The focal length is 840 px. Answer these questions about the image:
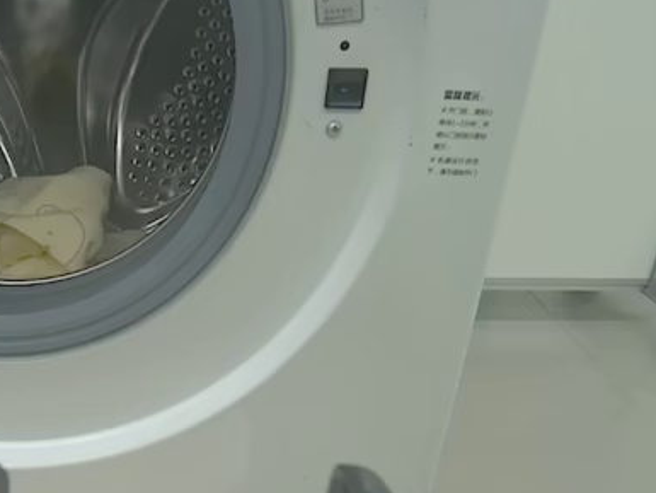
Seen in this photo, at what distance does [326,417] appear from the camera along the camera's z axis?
0.553 meters

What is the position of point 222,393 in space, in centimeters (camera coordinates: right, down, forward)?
(-6.9, 9.6, 54.0)

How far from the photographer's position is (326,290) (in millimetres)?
526

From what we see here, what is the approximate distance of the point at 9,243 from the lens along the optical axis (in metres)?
0.605

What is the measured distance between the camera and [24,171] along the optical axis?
751 mm

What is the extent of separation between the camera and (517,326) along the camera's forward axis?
4.472 ft

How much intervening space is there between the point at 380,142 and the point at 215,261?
119 mm

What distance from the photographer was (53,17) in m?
0.718

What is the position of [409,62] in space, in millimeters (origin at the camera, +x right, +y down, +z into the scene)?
(41, -97, 482)

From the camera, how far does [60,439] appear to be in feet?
1.778

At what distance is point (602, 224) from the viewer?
1351 mm

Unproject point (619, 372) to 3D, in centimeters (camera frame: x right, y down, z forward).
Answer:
(40.3, 18.3, 125.9)

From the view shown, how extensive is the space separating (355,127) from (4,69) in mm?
397

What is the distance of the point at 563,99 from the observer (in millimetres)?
1255

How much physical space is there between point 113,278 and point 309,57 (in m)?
0.176
